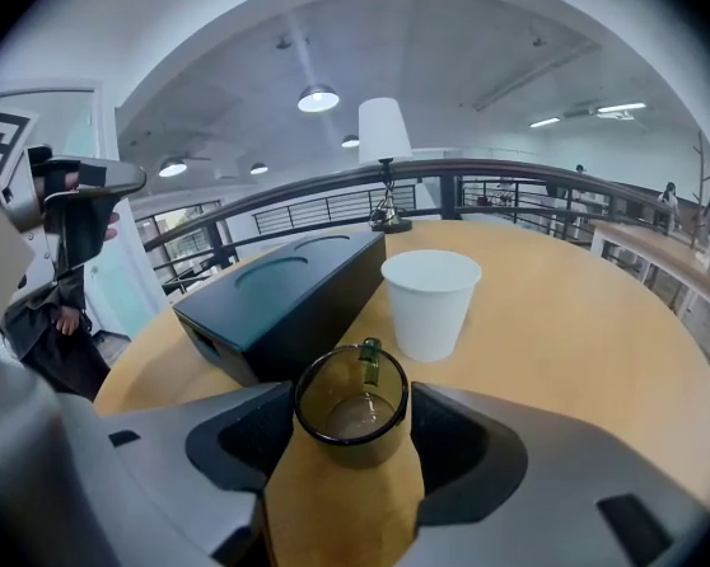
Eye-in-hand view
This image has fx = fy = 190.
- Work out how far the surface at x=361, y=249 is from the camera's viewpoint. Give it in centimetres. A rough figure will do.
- 21cm
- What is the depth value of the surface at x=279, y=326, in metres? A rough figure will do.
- 0.12m
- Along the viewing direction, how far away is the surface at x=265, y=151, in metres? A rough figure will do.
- 4.57m
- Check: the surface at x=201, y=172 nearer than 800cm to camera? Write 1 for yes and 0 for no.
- 1
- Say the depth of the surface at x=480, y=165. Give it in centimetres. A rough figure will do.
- 70cm
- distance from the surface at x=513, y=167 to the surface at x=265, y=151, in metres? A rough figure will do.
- 5.98m
